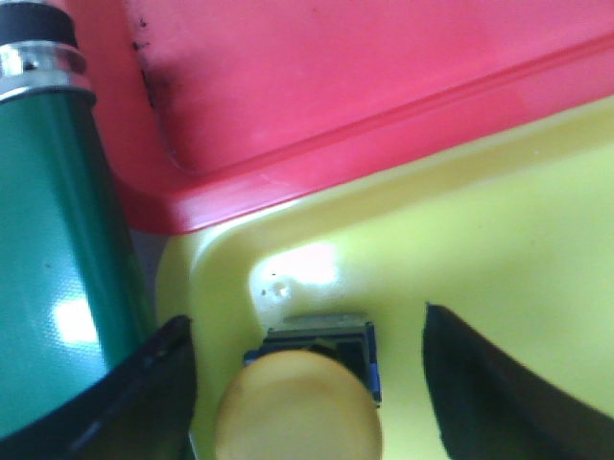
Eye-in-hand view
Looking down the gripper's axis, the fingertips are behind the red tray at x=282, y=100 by nine centimetres.
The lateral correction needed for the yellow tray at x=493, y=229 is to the right.
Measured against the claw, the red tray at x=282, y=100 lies left.
